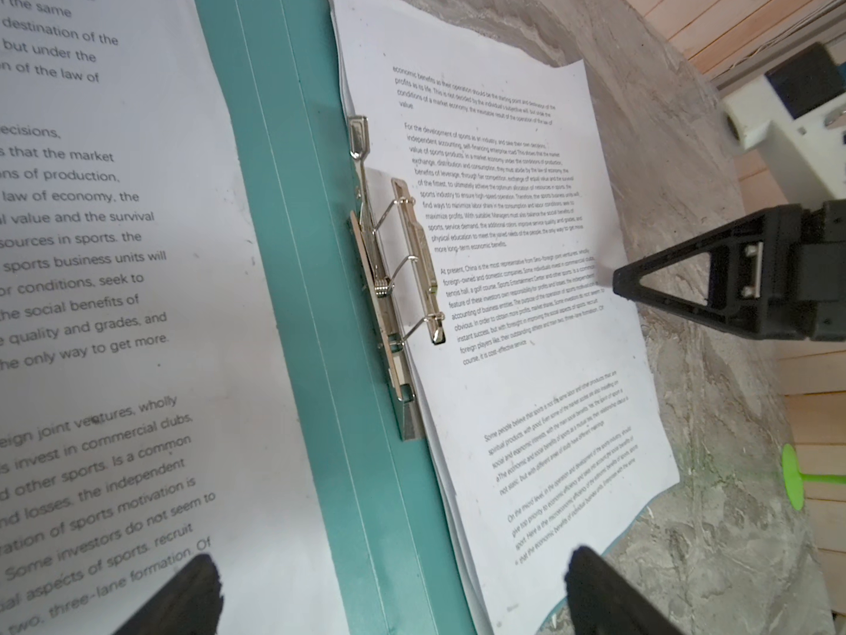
Q: If this photo were printed on thin paper and viewed from the printed side, on which side would the teal folder be: right or left?
A. left
B. right
A: A
Q: Suppose the right side of the image were blacked out. Would the teal folder be hidden?
A. yes
B. no
A: B
Q: If pixel rows were numbered from the bottom of the photo upward, which of the metal spine clip or the teal folder would sit on a higher-numbered row?
A. the teal folder
B. the metal spine clip
A: A
Q: If a horizontal line swept up the image from its bottom edge, which would it touch first, the metal spine clip or the teal folder?
A. the metal spine clip
B. the teal folder
A: A
